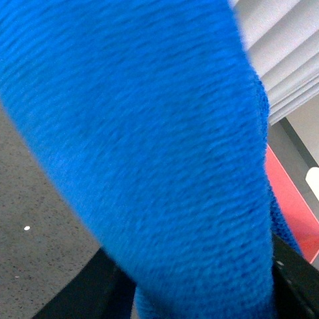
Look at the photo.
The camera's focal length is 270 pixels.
- Taking depth into account, what's the distance between the surface at [60, 99] and the towel at [147, 146]? Use a full sentence.
- The distance separating the surface at [60, 99] and the towel at [147, 146] is roughly 0.023m.
- Need depth of the towel at [147, 146] from the camera. Tell me briefly.
- The towel at [147, 146] appears at a camera distance of 0.060m.
- what is distance of the surface at [223, 143] to the camera
Use a full sentence.
- Judging by eye, the surface at [223, 143] is 0.061m from the camera.
- distance camera the surface at [60, 99]
Tell me briefly.
- The depth at the surface at [60, 99] is 0.061m.
- Could you estimate how far the surface at [173, 245] is from the camera? Tell me briefly.
- The camera is separated from the surface at [173, 245] by 0.062m.
- depth of the surface at [181, 223]
Use a full sentence.
- The photo places the surface at [181, 223] at a depth of 0.061m.
